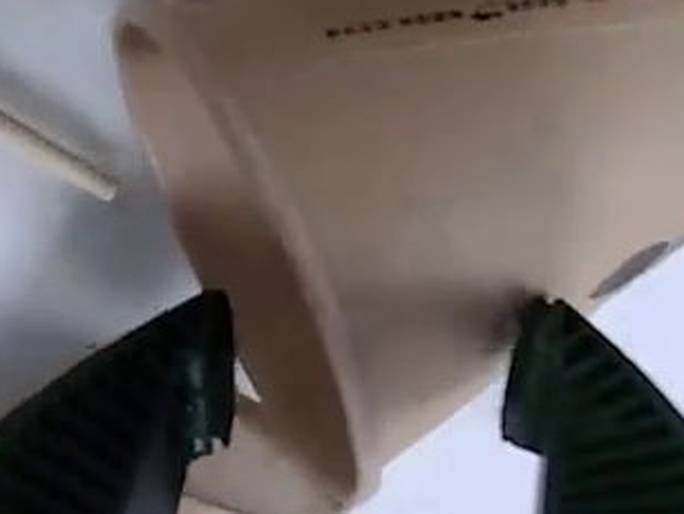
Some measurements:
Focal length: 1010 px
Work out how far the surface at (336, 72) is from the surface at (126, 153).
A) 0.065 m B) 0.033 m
A
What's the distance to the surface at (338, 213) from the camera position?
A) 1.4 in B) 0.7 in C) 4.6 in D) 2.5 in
C
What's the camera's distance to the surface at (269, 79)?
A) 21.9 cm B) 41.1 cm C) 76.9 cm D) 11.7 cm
D
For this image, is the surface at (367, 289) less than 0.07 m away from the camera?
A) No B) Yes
A
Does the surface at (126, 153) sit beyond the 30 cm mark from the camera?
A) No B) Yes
A
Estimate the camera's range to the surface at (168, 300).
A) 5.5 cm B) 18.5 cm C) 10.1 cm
B
